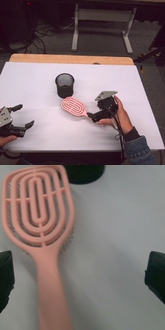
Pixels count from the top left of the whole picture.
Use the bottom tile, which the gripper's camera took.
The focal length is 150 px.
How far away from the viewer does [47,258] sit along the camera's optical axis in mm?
134

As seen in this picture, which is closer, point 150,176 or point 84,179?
point 84,179

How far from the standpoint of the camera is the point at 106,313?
0.479 ft

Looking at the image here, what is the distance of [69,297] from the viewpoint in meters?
0.15

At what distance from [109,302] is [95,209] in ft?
0.37

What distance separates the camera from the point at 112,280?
0.525 feet

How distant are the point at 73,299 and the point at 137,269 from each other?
0.08 metres

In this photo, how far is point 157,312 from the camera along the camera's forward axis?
0.502 ft

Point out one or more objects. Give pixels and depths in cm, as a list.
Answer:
- handle [52,296]: 12.0 cm

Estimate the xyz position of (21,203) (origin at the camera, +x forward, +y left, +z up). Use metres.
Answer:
(0.145, 0.061, 0.045)

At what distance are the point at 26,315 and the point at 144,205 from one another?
195mm

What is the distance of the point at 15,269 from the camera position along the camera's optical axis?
151 millimetres

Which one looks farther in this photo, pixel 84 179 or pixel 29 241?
pixel 84 179

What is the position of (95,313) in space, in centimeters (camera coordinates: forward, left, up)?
(14.5, -1.2, -6.3)

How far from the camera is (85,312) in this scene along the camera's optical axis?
144mm

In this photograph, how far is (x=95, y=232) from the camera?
0.597 feet

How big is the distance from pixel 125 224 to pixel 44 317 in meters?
0.14

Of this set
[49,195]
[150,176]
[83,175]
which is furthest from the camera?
[150,176]
